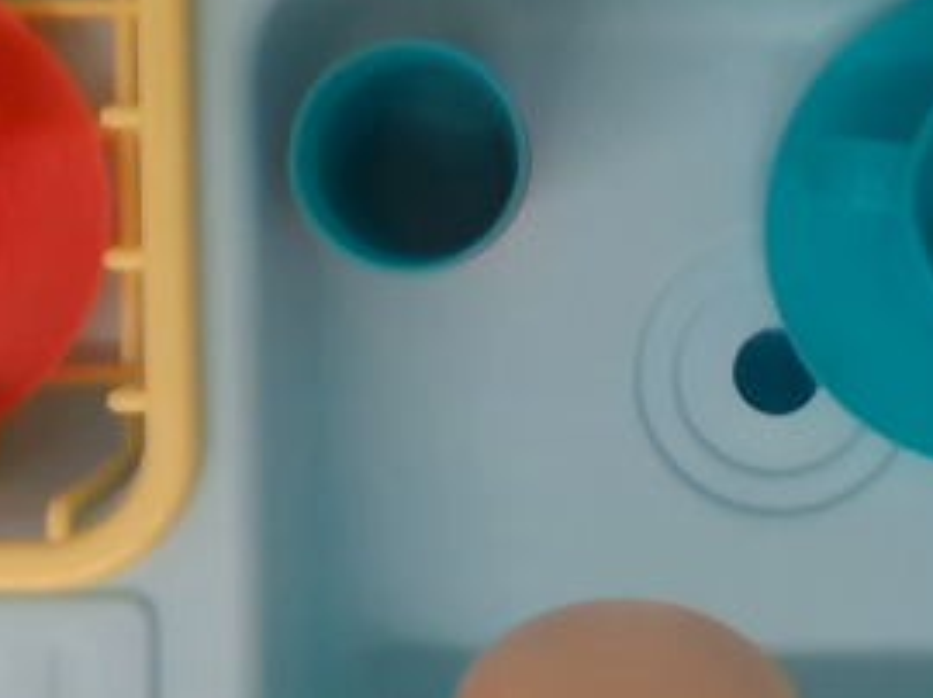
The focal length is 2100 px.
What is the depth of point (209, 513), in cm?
37.5
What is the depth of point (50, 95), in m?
0.417
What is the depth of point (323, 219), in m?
0.372
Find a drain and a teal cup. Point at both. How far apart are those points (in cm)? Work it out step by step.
Drain: at (737, 409), depth ≈ 43.8 cm
Teal cup: at (406, 146), depth ≈ 42.0 cm
Difference across the image ≈ 8.6 cm
Depth difference = 43.8 - 42.0 = 1.8 cm
Total distance = √(difference across the image² + depth difference²) = √(8.6² + 1.8²) = 8.8 cm
